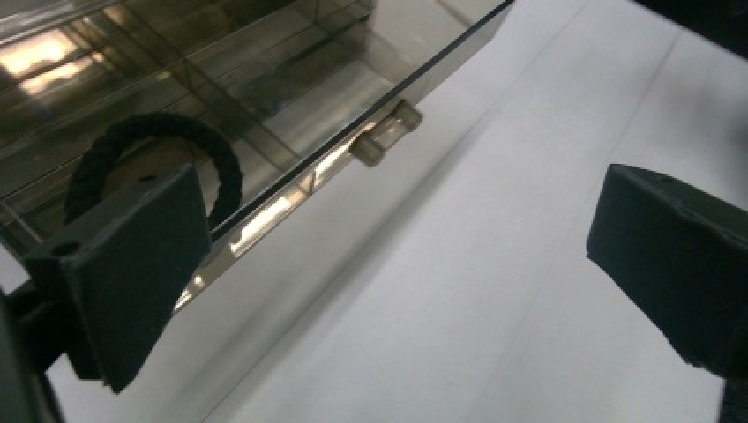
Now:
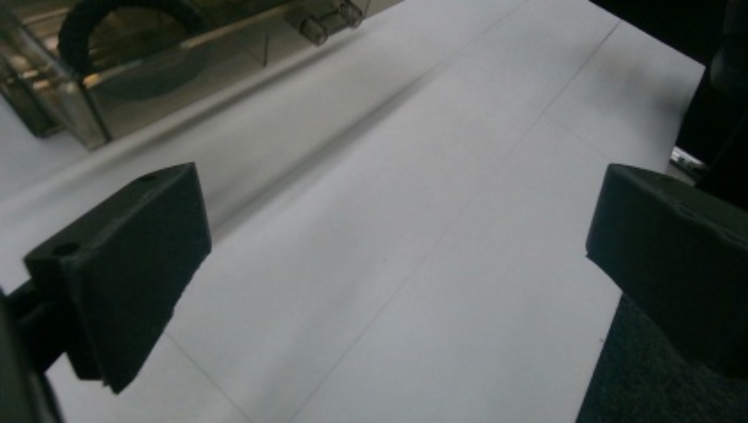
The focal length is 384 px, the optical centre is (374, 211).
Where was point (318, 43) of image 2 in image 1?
[373, 164]
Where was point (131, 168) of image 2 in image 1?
hidden
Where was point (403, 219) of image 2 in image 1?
[465, 326]
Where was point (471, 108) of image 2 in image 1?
[528, 166]
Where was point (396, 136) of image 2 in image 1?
[448, 215]
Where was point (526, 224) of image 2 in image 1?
[602, 316]
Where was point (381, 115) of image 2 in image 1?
[430, 188]
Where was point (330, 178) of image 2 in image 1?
[380, 281]
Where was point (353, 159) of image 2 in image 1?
[404, 252]
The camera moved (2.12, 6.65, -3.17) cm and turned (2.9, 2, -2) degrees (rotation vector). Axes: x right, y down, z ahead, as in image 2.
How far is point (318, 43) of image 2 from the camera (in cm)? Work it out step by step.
Match in image 1: (373, 164)
Lens distortion: small
Corrected for the turn = (373, 164) rotated by (-2.9, -2, 2) degrees = (361, 183)
Shift in y = 183 - 43 = 140 px
Pixels from centre = 183 - 211 = -28 px
Depth = (focal length · move down - pixels from centre · move ahead) / shift = (384 · 6.65 - (-28) · (-3.17)) / 140 = (2553.6 - 88.76) / 140 = 2464.84 / 140 = 17.6 cm
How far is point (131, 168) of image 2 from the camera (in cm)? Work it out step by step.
Match in image 1: hidden, so can't triangulate
Estimated depth ≈ 20.3 cm
